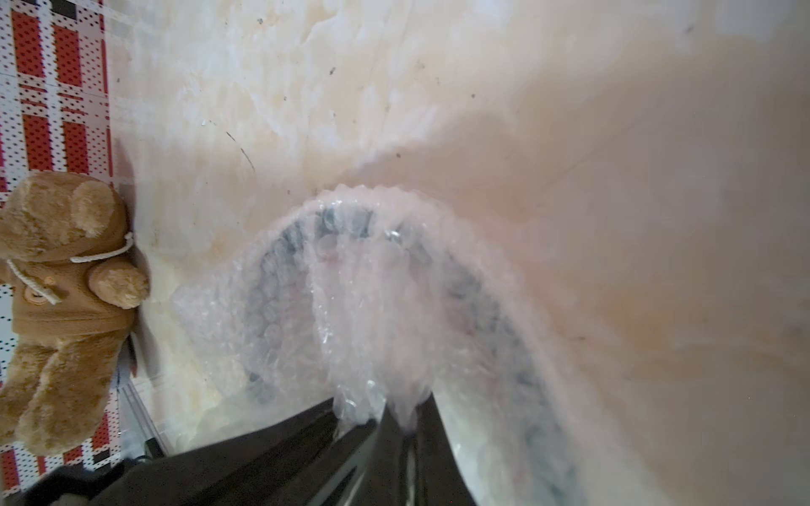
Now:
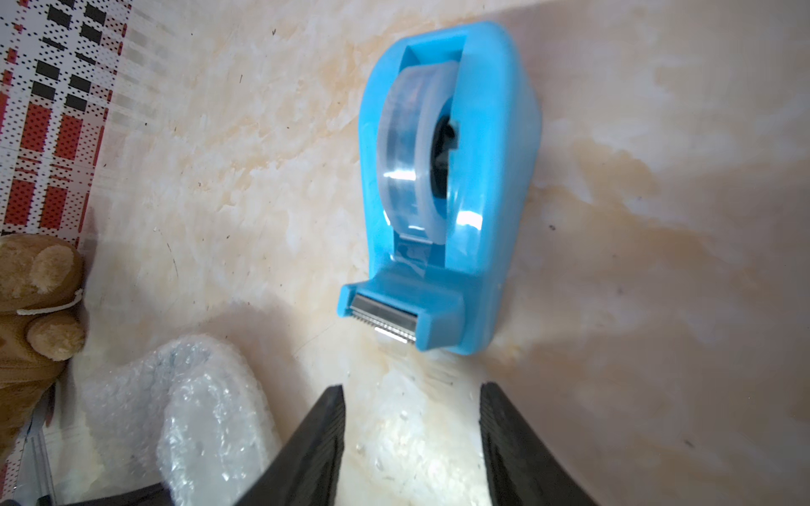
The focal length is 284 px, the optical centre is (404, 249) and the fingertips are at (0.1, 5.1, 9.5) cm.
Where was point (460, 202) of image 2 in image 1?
out of view
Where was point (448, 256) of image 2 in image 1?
out of view
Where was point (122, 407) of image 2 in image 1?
[230, 313]
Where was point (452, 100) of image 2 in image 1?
out of view
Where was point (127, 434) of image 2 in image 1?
[244, 346]
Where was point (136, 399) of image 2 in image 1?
[247, 302]
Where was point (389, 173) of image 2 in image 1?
out of view
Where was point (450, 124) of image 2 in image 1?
out of view
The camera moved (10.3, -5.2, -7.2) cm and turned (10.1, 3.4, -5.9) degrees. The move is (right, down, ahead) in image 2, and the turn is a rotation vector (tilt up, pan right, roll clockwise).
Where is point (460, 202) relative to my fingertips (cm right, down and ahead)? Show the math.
In image 1: out of view, so can't triangulate
Depth by eye ~ 8.6 cm
Right of the camera = (x - centre x) * depth / focal length = (460 - 404) * 8.6 / 284 = 1.7 cm
Down from the camera = (y - centre y) * depth / focal length = (202 - 249) * 8.6 / 284 = -1.4 cm
From the fingertips = (right, down, depth) - fingertips = (1.7, -1.4, 8.6) - (0.1, 5.1, 9.5) = (1.6, -6.5, -0.9) cm
If I closed now, would that point be between the fingertips? no
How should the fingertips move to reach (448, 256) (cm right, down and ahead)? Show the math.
In image 1: out of view, so can't triangulate
Depth by eye ~ 9.3 cm
Right of the camera = (x - centre x) * depth / focal length = (448 - 404) * 9.3 / 284 = 1.4 cm
Down from the camera = (y - centre y) * depth / focal length = (256 - 249) * 9.3 / 284 = 0.2 cm
From the fingertips = (right, down, depth) - fingertips = (1.4, 0.2, 9.3) - (0.1, 5.1, 9.5) = (1.3, -4.9, -0.2) cm
If I closed now, would that point be between the fingertips? no
